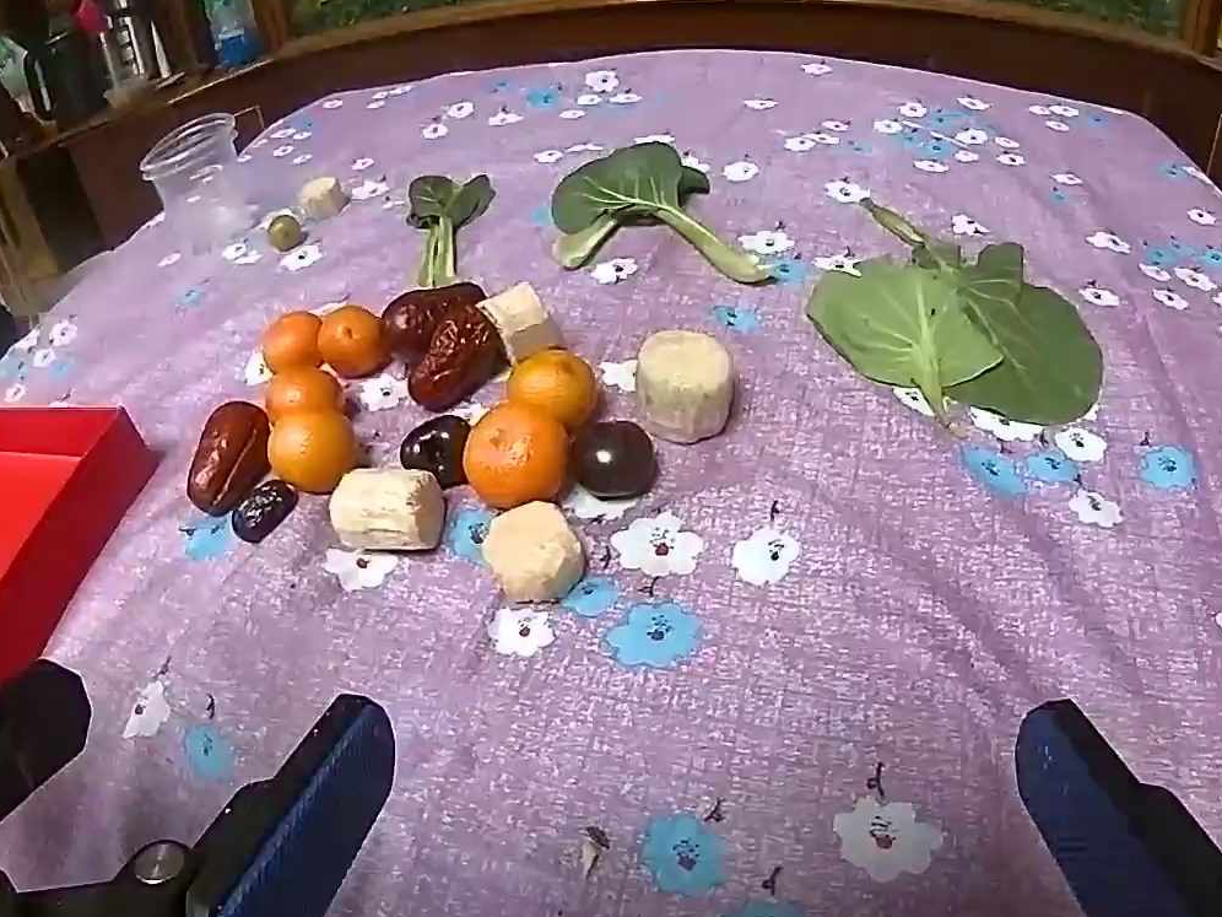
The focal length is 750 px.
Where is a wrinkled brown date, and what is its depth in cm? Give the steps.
Pixel: (466, 349)
Edge pixels: (414, 400), (491, 322)
Span in the image = √((491 − 414)² + (400 − 322)²) = 110 px
Real span ≈ 4.4 cm
Depth = focal length × real span ÷ span in the image = 750 × 4.4 ÷ 110 = 30.0 cm
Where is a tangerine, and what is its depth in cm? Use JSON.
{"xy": [309, 448], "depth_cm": 24.7}
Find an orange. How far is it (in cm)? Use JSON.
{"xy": [514, 453], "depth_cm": 23.9}
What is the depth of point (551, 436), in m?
0.243
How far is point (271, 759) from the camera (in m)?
0.186
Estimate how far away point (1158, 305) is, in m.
0.340
